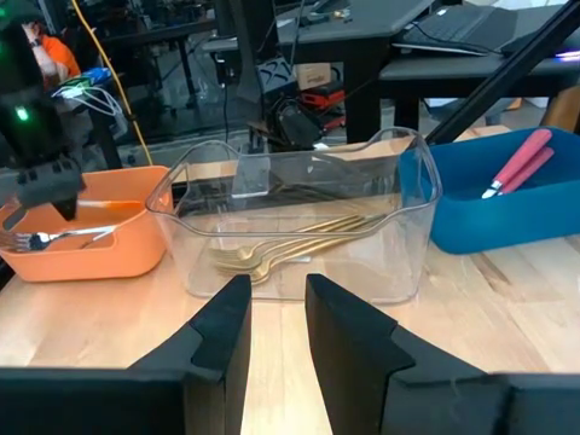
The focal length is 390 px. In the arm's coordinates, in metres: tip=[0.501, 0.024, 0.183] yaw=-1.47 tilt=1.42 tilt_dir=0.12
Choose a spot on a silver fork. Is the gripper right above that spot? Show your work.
Silver fork: pixel (21, 242)
Going straight down, the gripper lands: below the image
Offset right in the image: about -0.286 m
Offset up in the image: about 0.293 m
Image right, in the arm's axes = (cos(yaw), sin(yaw)) = (cos(-1.47), sin(-1.47)) = (0.101, -0.995)
Image up, in the arm's axes = (-sin(yaw), cos(yaw)) = (0.995, 0.101)
Move = offset right * image right + offset up * image up = -0.286 * (0.101, -0.995) + 0.293 * (0.995, 0.101) = (0.263, 0.314) m
Goal = tip + move = (0.501, 0.024) + (0.263, 0.314) = (0.764, 0.338) m
Distance to move = sqrt(0.263^2 + 0.314^2) = 0.410 m
Lined up (within 0.02 m)? 0.410 >= 0.02, so no
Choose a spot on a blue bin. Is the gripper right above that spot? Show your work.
Blue bin: pixel (563, 204)
Going straight down, the gripper lands: below the image
Offset right in the image: about 0.271 m
Offset up in the image: about 0.236 m
Image right, in the arm's axes = (cos(yaw), sin(yaw)) = (cos(-1.47), sin(-1.47)) = (0.101, -0.995)
Image up, in the arm's axes = (-sin(yaw), cos(yaw)) = (0.995, 0.101)
Move = offset right * image right + offset up * image up = 0.271 * (0.101, -0.995) + 0.236 * (0.995, 0.101) = (0.262, -0.246) m
Goal = tip + move = (0.501, 0.024) + (0.262, -0.246) = (0.763, -0.222) m
Distance to move = sqrt(0.262^2 + (-0.246)^2) = 0.359 m
Lined up (within 0.02 m)? 0.359 >= 0.02, so no
